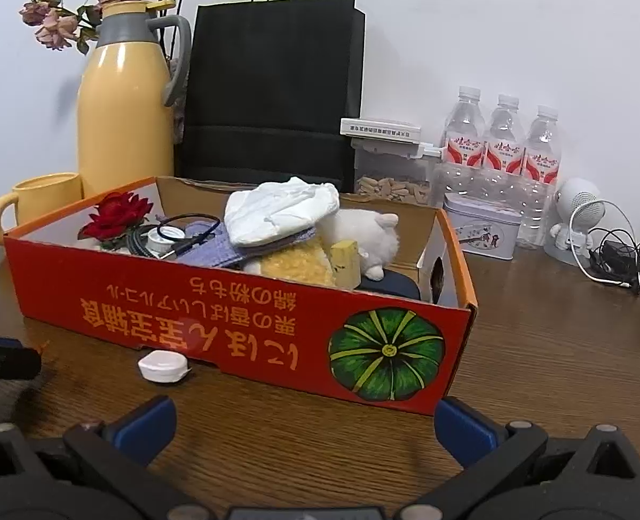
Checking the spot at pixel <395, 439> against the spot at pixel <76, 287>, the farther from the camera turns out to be the spot at pixel <76, 287>.
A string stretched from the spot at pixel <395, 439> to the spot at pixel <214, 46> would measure 57.3 cm.
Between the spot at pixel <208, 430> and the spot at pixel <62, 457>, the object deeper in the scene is the spot at pixel <208, 430>.
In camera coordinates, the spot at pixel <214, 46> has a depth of 52.6 cm.
